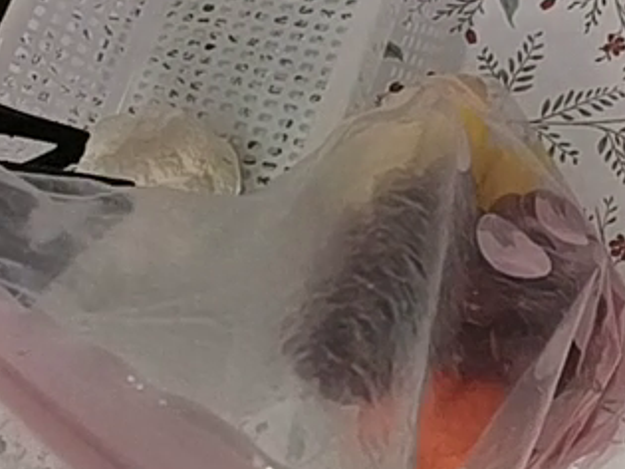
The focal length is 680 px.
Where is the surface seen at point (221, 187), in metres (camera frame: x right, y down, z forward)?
(-0.054, -0.027, 0.396)

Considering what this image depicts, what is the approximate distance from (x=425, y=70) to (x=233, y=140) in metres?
0.13

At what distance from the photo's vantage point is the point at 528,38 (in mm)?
363

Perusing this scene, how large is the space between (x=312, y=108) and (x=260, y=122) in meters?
0.04

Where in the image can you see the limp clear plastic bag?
(213,318)

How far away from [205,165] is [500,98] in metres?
0.17

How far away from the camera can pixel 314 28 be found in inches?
16.71

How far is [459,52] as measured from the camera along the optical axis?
38.0cm

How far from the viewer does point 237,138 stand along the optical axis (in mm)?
436

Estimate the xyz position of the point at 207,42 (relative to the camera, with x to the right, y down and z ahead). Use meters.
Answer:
(-0.075, -0.134, 0.460)

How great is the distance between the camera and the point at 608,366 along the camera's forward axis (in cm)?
28.6

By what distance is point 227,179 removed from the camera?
0.40 meters

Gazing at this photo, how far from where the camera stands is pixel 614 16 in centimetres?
34.3

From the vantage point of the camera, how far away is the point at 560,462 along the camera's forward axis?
290mm
